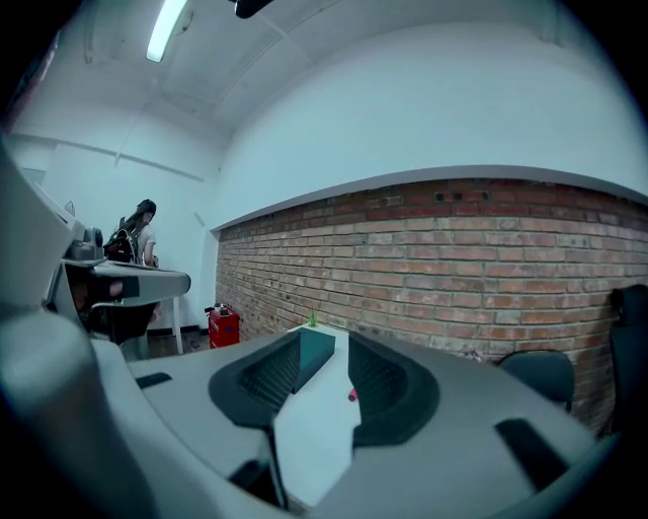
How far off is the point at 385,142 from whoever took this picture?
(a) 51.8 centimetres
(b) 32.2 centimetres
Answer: a
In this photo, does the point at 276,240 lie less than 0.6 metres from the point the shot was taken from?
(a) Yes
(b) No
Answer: b
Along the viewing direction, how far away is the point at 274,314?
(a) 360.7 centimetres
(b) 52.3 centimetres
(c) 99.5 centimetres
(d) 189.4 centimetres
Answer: c
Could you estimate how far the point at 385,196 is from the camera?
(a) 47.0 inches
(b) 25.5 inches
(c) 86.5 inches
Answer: b
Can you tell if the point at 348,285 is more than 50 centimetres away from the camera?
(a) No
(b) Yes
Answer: b
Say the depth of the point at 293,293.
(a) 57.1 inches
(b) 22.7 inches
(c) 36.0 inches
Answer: c
